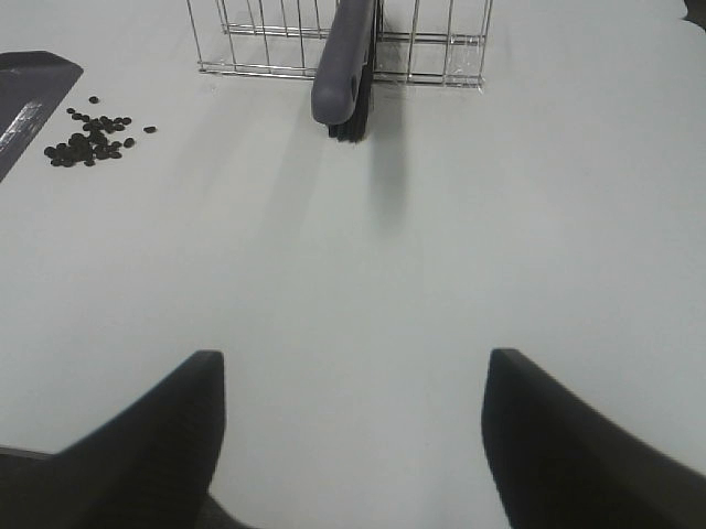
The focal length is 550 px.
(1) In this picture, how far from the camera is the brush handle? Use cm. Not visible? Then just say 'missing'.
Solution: 35.8 cm
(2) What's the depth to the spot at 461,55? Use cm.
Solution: 60.6 cm
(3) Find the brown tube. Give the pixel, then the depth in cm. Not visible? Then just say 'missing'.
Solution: missing
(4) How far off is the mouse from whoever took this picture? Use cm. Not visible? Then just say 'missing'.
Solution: missing
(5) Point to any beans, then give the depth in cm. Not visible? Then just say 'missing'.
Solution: 94,138, 52.5 cm
